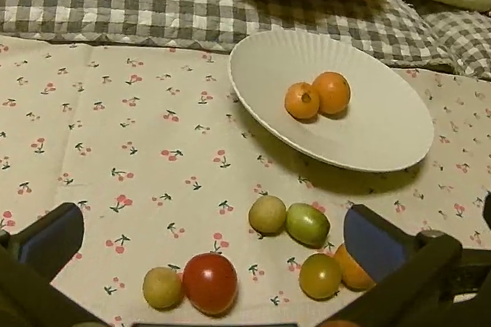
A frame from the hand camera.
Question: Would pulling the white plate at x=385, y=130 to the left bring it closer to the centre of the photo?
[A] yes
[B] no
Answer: [A]

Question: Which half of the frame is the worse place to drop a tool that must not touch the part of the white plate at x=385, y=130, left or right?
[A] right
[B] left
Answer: [A]

